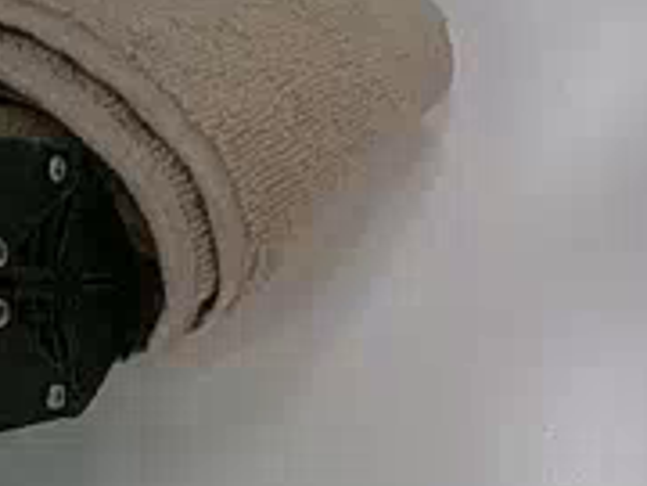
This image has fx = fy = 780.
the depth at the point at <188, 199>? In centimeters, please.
About 18.2 cm.
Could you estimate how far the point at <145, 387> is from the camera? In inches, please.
About 7.7 in.
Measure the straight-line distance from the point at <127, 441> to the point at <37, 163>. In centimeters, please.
About 6.6 cm.
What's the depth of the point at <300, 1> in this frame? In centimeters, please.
About 23.9 cm.
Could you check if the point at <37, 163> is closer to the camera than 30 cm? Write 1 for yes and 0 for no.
1
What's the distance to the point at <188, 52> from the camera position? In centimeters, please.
About 19.8 cm.
